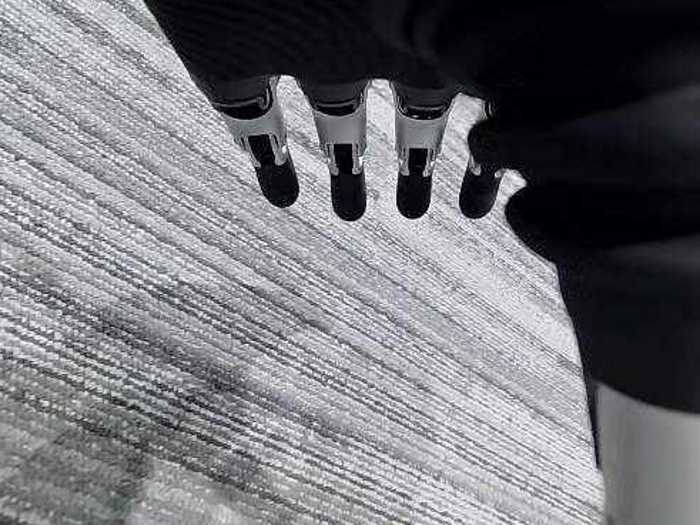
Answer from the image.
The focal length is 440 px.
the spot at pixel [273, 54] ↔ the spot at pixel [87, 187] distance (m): 0.199
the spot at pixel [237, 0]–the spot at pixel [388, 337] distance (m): 0.247
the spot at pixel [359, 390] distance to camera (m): 0.268
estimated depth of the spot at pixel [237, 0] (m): 0.075
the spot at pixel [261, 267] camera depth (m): 0.273
